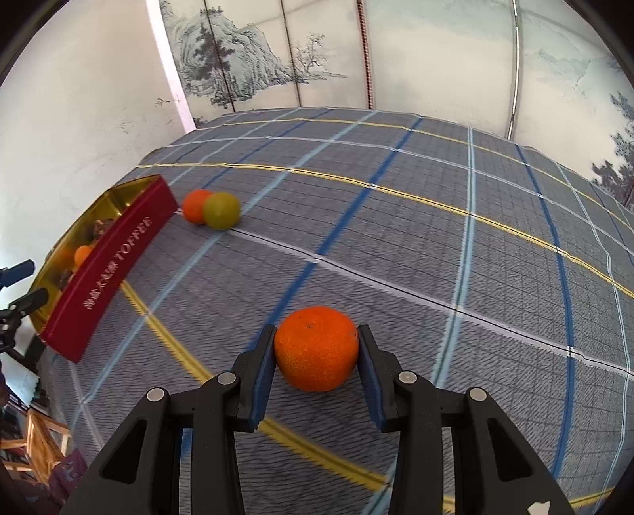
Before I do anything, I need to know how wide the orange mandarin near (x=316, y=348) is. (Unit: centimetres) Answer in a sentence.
I'd say 3.6 centimeters.
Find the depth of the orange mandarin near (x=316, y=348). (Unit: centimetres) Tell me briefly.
Close to 9.4 centimeters.
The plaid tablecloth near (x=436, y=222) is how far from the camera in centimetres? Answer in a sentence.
The plaid tablecloth near (x=436, y=222) sits about 18.9 centimeters away.
